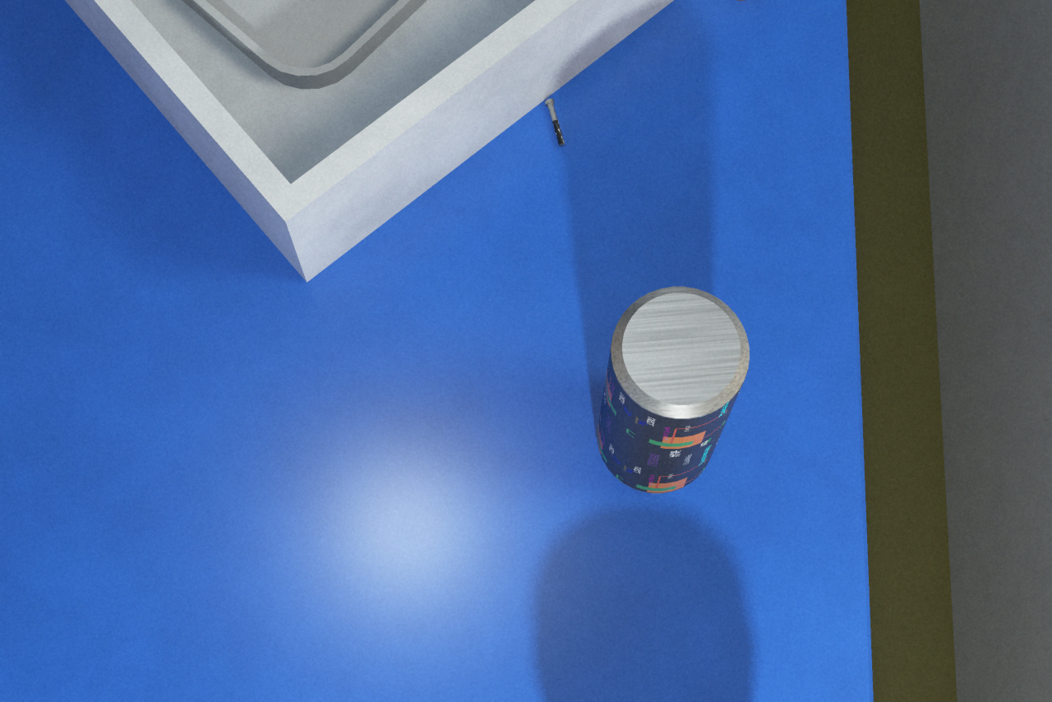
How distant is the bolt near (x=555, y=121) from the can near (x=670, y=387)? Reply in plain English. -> A straight line from the can near (x=670, y=387) to the bolt near (x=555, y=121) would be 220 mm long.
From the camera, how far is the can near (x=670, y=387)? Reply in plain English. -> The distance from the camera to the can near (x=670, y=387) is 636 mm.
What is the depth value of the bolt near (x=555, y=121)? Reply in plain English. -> The picture puts the bolt near (x=555, y=121) at a depth of 813 mm.
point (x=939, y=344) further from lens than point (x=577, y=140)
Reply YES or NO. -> YES
